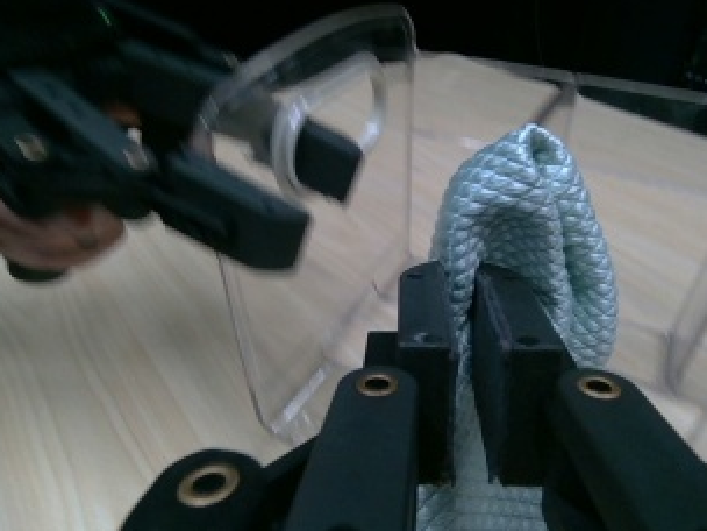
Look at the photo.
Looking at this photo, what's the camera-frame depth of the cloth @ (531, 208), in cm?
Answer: 8.8
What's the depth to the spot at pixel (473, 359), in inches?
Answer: 3.6
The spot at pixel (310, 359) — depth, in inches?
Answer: 10.1
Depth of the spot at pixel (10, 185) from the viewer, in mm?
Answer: 134
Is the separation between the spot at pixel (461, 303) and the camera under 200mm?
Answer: yes
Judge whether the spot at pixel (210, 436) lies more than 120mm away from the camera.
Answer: yes
